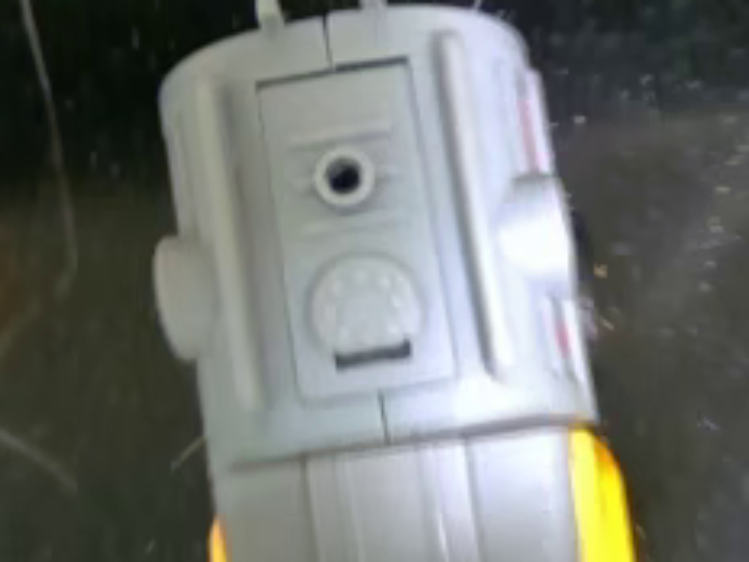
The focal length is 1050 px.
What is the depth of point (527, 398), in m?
0.116
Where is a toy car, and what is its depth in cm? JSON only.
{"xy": [395, 457], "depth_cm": 11.5}
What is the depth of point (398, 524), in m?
0.115
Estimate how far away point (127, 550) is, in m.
0.182
